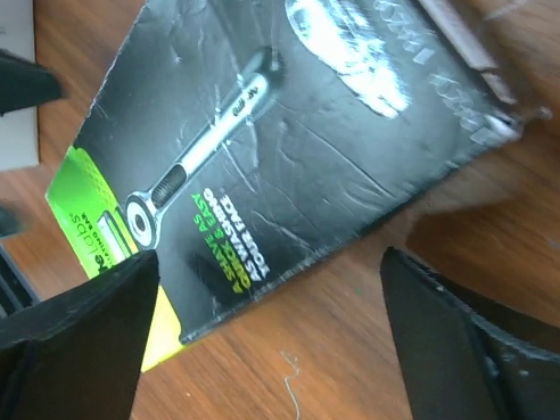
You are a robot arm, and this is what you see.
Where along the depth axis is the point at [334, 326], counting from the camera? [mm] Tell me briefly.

Its depth is about 193mm.

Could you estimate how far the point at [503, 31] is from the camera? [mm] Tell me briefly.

Close to 127mm.

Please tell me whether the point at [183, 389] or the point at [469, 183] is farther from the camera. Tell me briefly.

The point at [183, 389] is the farther one.

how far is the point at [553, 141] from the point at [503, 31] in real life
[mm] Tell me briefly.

I'd say 35mm.

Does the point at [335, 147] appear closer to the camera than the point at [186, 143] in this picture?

yes

